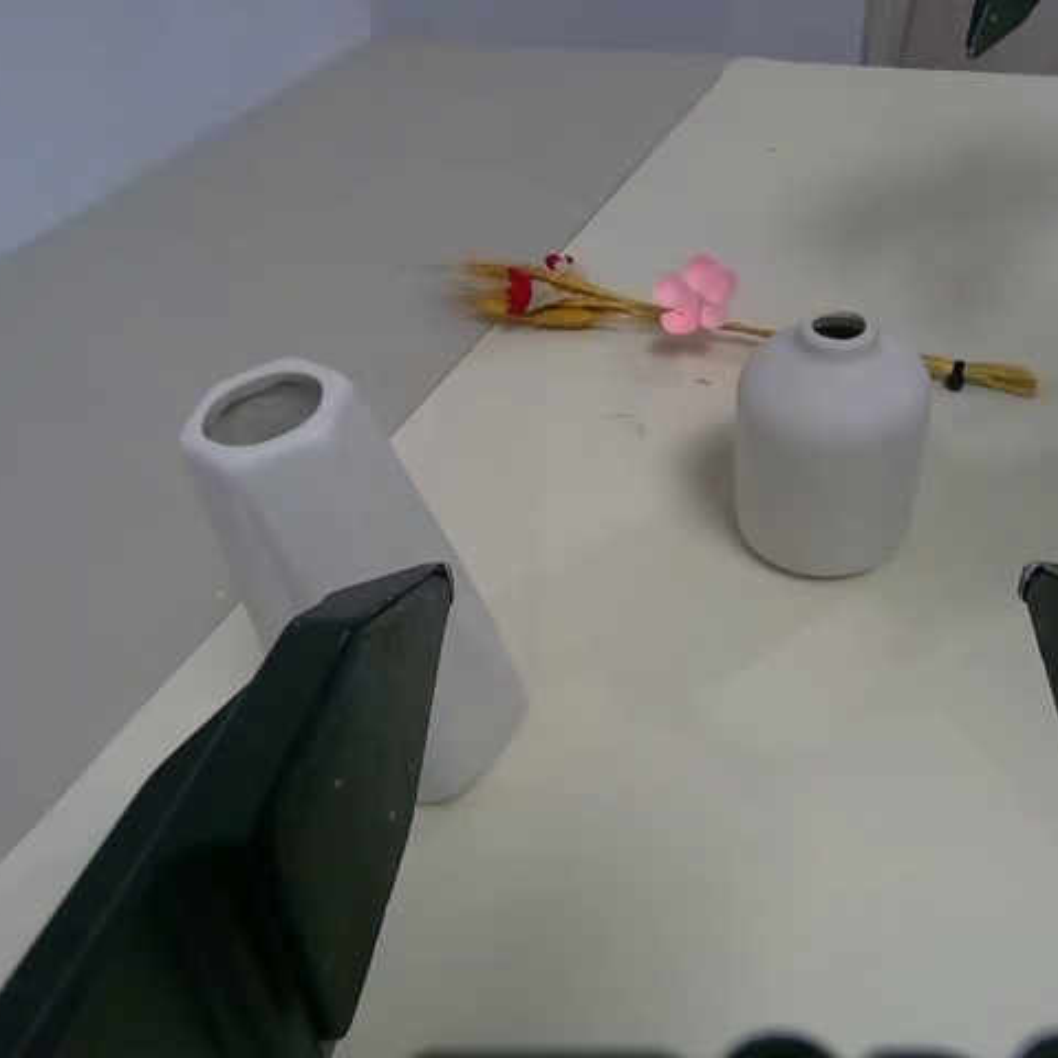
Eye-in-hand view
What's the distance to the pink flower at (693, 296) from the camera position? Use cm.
42.0

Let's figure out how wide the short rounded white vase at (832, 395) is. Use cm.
6.3

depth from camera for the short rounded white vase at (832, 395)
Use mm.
275

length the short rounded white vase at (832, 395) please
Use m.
0.092

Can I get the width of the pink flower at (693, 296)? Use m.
0.037

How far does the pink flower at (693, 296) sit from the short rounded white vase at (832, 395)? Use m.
0.166

